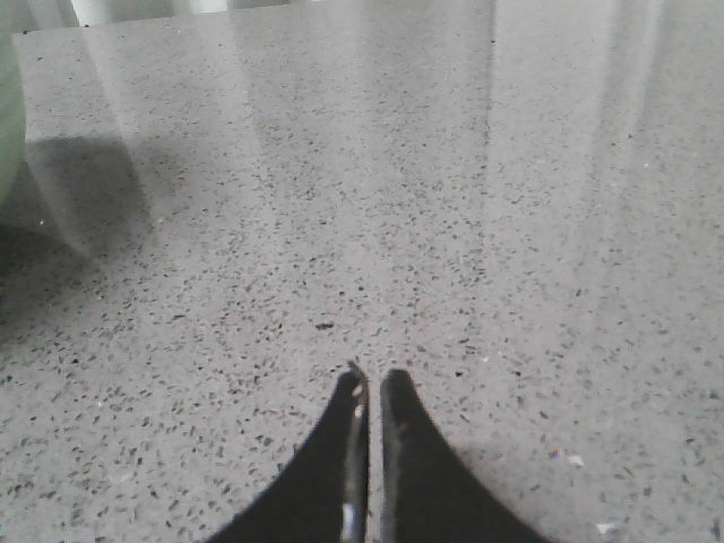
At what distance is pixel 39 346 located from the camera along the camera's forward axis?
0.197m

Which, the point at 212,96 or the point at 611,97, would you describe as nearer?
the point at 611,97

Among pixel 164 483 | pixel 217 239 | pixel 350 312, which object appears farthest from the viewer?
pixel 217 239

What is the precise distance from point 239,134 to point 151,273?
133 millimetres

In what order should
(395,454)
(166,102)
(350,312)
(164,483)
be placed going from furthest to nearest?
(166,102) → (350,312) → (164,483) → (395,454)

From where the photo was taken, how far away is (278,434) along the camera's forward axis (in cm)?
15.9

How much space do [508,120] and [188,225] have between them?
0.185 meters

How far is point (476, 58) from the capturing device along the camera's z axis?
0.404m

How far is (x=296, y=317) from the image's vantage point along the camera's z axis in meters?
0.198

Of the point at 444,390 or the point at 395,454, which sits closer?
the point at 395,454

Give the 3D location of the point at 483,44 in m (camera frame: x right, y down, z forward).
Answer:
(0.090, -0.164, 0.426)

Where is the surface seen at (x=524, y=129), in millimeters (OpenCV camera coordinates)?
(87, -71, 305)

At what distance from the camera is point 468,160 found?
282 millimetres

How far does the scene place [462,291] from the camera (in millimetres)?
202

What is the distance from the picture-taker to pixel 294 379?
17.5 centimetres

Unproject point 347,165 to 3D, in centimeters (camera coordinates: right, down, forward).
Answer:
(-1.0, -4.9, 28.8)

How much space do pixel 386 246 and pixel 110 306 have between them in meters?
0.109

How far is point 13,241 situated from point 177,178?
0.080 metres

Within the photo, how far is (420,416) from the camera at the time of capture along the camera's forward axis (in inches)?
3.59

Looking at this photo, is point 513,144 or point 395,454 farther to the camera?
point 513,144

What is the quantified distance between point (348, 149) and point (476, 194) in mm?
83

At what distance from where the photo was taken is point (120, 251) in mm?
241

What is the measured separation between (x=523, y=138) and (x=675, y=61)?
150mm
